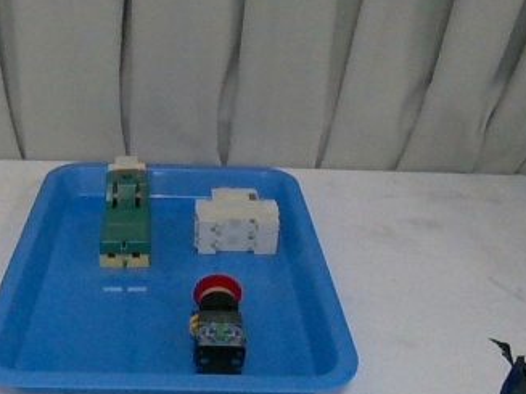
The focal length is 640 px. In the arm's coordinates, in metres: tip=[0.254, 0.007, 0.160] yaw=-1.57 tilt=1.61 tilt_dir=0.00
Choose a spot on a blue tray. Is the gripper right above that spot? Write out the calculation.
Blue tray: at (74, 325)
Where the gripper would land: below the picture
Offset right in the picture ≈ -0.079 m
Offset up in the picture ≈ 0.328 m
Picture right, in the arm's axes = (cos(yaw), sin(yaw)) = (cos(-1.57), sin(-1.57)) = (0.001, -1.000)
Picture up, in the arm's axes = (-sin(yaw), cos(yaw)) = (1.000, 0.001)
Move = offset right × picture right + offset up × picture up = -0.079 × (0.001, -1.000) + 0.328 × (1.000, 0.001) = (0.328, 0.079) m
Target = tip + move = (0.254, 0.007) + (0.328, 0.079) = (0.582, 0.086) m
Length of the move = √(0.328² + 0.079²) = 0.337 m
Lined up (within 0.02 m)? 0.337 ≥ 0.02, so no
